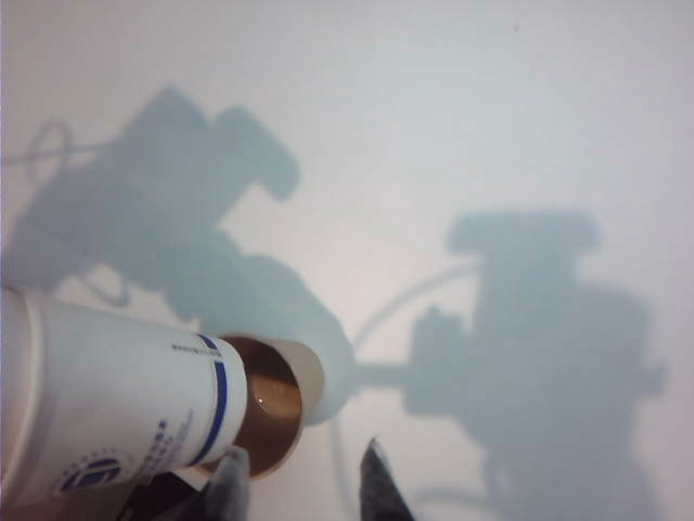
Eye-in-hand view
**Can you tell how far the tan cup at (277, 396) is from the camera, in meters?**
0.343 meters.

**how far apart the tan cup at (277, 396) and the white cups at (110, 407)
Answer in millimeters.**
193 millimeters.

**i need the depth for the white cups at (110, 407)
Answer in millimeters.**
157 millimeters.

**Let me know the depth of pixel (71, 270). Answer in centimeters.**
39.0 centimeters.

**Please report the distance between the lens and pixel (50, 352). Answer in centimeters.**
14.4 centimeters.

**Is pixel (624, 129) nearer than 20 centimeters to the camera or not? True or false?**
False.

